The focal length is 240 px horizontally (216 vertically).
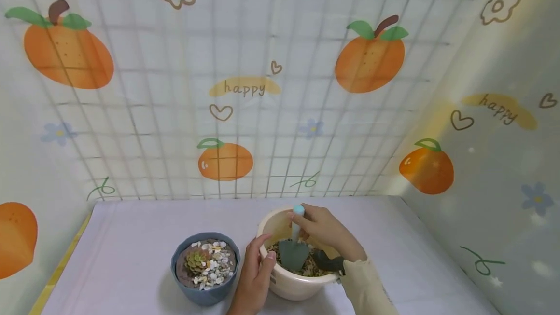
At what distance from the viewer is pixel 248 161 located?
0.688m

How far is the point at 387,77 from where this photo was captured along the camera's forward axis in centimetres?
57.2

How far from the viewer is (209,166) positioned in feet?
2.184

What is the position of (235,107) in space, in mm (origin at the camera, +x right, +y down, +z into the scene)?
(-107, -131, 557)

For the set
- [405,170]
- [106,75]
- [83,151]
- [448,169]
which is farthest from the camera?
[405,170]

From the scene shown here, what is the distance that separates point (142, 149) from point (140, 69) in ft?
0.782

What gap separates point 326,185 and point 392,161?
0.215m

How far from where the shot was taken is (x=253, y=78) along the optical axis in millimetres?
519

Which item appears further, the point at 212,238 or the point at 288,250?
the point at 288,250

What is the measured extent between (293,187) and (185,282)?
445mm

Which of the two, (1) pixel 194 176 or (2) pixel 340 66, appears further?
(1) pixel 194 176

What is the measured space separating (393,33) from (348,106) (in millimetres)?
181

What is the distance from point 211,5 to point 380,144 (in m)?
0.575

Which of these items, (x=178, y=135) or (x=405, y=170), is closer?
(x=178, y=135)

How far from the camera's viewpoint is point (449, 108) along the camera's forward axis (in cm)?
65.2

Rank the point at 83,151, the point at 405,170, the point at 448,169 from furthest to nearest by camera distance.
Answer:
the point at 405,170 → the point at 448,169 → the point at 83,151

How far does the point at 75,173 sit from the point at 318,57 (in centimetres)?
69.5

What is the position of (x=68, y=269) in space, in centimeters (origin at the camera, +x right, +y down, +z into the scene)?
(-50.9, 30.1, 52.5)

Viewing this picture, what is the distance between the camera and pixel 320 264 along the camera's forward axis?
45.8 cm

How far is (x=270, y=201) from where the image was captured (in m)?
0.815

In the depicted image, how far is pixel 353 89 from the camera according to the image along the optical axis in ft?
1.876

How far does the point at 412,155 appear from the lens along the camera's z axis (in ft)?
2.529

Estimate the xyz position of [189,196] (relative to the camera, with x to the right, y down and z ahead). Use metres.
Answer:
(-0.299, 0.141, 0.758)
